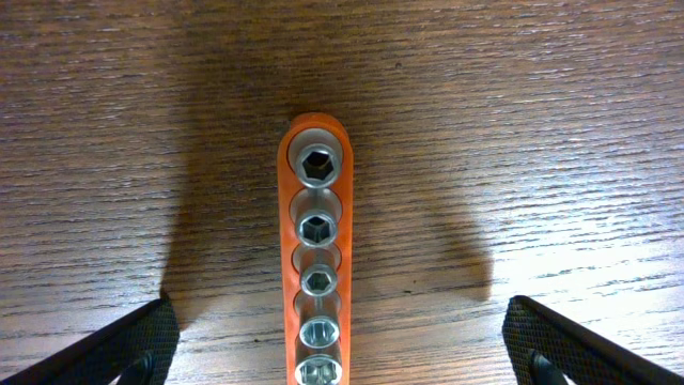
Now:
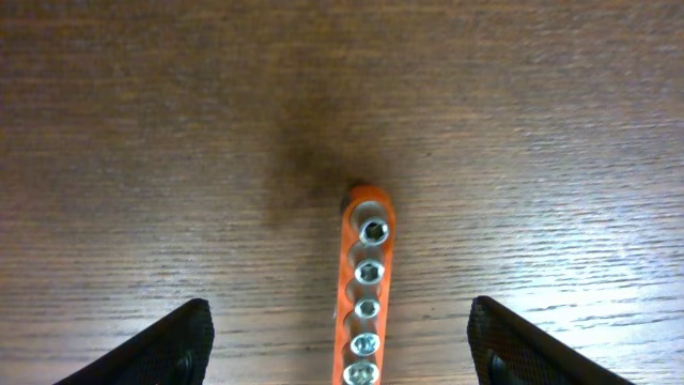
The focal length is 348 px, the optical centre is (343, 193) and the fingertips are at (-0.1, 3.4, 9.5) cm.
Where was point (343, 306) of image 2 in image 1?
[291, 282]
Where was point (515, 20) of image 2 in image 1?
out of view
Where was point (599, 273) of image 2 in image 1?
[624, 224]
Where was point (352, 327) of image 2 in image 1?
[302, 310]
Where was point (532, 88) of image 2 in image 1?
out of view
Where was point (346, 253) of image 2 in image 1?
[288, 209]
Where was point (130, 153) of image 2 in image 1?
out of view
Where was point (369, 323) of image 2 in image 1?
[326, 303]
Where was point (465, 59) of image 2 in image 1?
out of view
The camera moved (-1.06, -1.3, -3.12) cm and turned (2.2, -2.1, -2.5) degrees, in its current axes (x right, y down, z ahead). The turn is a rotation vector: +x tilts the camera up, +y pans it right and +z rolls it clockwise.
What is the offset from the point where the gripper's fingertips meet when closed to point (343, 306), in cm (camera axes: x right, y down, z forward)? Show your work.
Match in image 1: (291, 282)
Lens distortion: small
Corrected for the turn = (291, 282) rotated by (-2.2, 2.1, 2.5) degrees = (299, 294)
Disparity in x = 299 - 343 = -44 px
Pixels from centre = 299 - 343 = -44 px
Depth = (focal length * move right - pixels from centre * move ahead) / disparity = (348 * (-1.06) - (-44) * (-3.12)) / (-44) = (-368.88 - 137.28) / (-44) = -506.16 / (-44) = 11.5 cm
Right of the camera = (x - centre x) * depth / focal length = (343 - 343) * 11.5 / 348 = 0.0 cm
Down from the camera = (y - centre y) * depth / focal length = (306 - 193) * 11.5 / 348 = 3.7 cm
From the fingertips = (right, down, depth) - fingertips = (0.0, 3.7, 11.5) - (-0.1, 3.4, 9.5) = (0.1, 0.3, 2.0) cm
Would the fingertips close on that exact spot? no
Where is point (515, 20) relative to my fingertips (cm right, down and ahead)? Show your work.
Match in image 1: out of view, so can't triangulate
Depth ≈ 9.8 cm
Right of the camera = (x - centre x) * depth / focal length = (515 - 343) * 9.8 / 348 = 4.8 cm
Down from the camera = (y - centre y) * depth / focal length = (20 - 193) * 9.8 / 348 = -4.9 cm
From the fingertips = (right, down, depth) - fingertips = (4.8, -4.9, 9.8) - (-0.1, 3.4, 9.5) = (4.9, -8.3, 0.3) cm
Would the fingertips close on that exact spot? no
